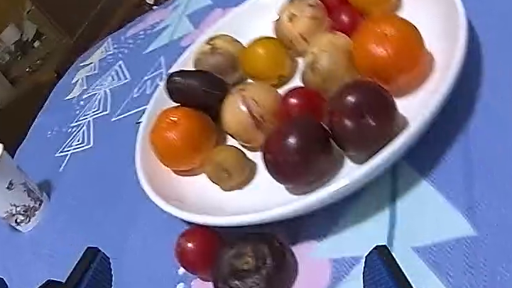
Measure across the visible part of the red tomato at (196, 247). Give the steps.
Actual span ≈ 2.8 cm
Endpoints: (189, 272), (203, 227)
Span in the image = √((203 - 189)² + (272 - 227)²) = 47 px
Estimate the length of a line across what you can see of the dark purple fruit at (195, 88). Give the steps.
Actual span ≈ 4.3 cm
Endpoints: (167, 75), (222, 102)
Span in the image = √((222 - 167)² + (102 - 75)²) = 61 px
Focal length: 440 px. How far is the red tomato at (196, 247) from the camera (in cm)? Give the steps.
Depth = focal length · actual span / span in the image = 440 · 2.8 / 47 = 26.2 cm
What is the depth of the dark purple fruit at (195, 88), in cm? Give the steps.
Depth = focal length · actual span / span in the image = 440 · 4.3 / 61 = 31.0 cm
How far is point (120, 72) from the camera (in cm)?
58.9
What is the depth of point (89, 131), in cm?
51.8
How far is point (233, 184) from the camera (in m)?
0.275
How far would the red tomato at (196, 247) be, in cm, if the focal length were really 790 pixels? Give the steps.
Depth = focal length · actual span / span in the image = 790 · 2.8 / 47 = 47.1 cm
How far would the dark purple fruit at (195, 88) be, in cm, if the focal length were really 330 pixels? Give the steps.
Depth = focal length · actual span / span in the image = 330 · 4.3 / 61 = 23.3 cm
